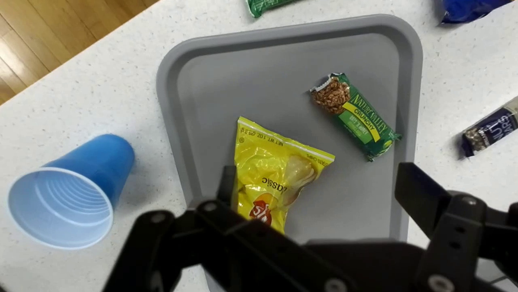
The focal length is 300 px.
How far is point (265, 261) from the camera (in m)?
0.079
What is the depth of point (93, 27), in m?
1.044
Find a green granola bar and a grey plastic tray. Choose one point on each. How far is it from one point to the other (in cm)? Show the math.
Green granola bar: pixel (337, 95), depth ~ 33.9 cm
Grey plastic tray: pixel (245, 74), depth ~ 34.7 cm
Difference in the image plane ~ 10.9 cm
Depth difference = 34.7 - 33.9 = 0.8 cm
Straight-line distance = sqrt(difference in the image plane**2 + depth difference**2) = sqrt(10.9**2 + 0.8**2) = 10.9 cm
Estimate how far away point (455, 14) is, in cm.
31.0
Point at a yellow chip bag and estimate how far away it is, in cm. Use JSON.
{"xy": [279, 164], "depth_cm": 34.5}
